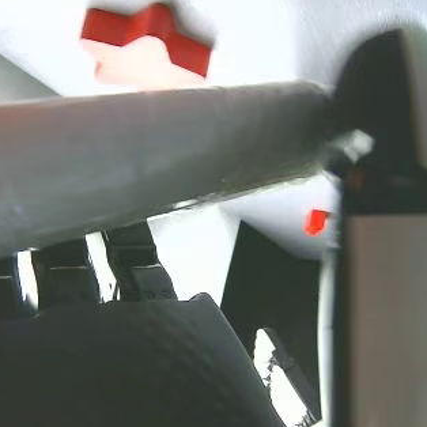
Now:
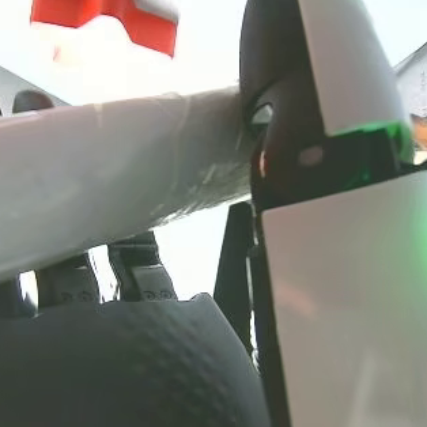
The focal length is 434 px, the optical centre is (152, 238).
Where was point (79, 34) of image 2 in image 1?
[123, 52]
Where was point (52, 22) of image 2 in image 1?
[99, 40]
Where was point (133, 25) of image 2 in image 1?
[174, 46]
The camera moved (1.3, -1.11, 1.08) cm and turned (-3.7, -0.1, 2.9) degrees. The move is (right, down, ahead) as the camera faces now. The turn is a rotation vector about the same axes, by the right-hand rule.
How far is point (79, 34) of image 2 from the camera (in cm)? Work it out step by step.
In image 1: (123, 52)
Lens distortion: small
Without the rotation = (123, 52) rotated by (3.7, 0.1, -2.9) degrees = (113, 20)
Disparity in x = 113 - 79 = 34 px
Pixels from centre = 113 - 152 = -39 px
Depth = (focal length * move right - pixels from centre * move ahead) / disparity = (434 * 1.3 - (-39) * 1.08) / 34 = (564.2 - (-42.12)) / 34 = 606.32 / 34 = 17.8 cm
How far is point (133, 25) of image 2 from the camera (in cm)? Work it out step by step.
In image 1: (174, 46)
Lens distortion: small
Without the rotation = (174, 46) rotated by (3.7, 0.1, -2.9) degrees = (165, 11)
Disparity in x = 165 - 133 = 32 px
Pixels from centre = 165 - 152 = 13 px
Depth = (focal length * move right - pixels from centre * move ahead) / disparity = (434 * 1.3 - 13 * 1.08) / 32 = (564.2 - 14.04) / 32 = 550.16 / 32 = 17.2 cm
